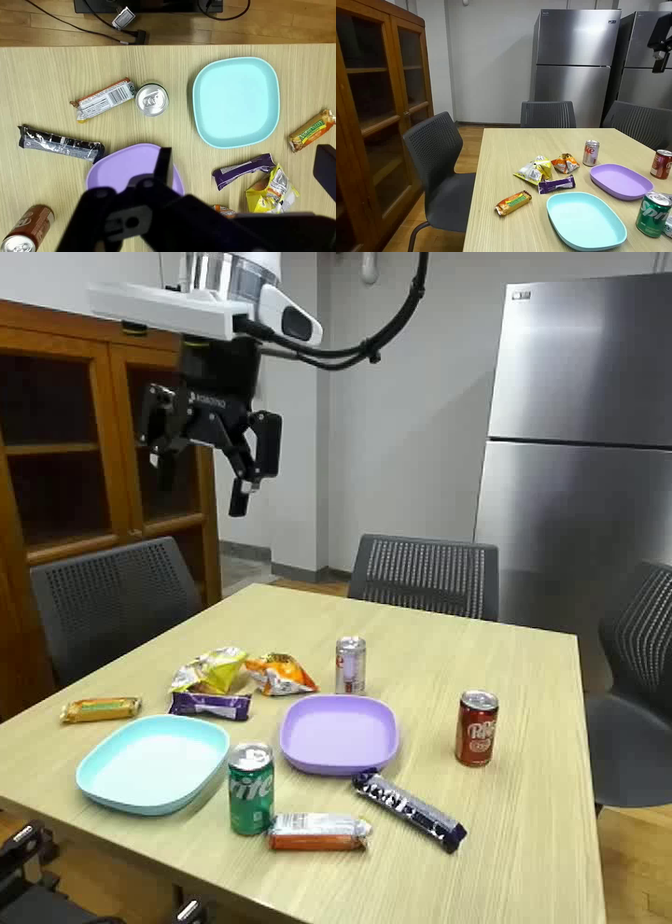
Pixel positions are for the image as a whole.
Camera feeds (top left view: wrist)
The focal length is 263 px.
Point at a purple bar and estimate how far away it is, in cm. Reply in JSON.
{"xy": [244, 170], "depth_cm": 57.5}
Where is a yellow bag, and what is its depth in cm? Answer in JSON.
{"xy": [268, 194], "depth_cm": 59.6}
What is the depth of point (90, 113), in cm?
50.2
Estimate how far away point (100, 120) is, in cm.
53.2
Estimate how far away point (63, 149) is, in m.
0.510
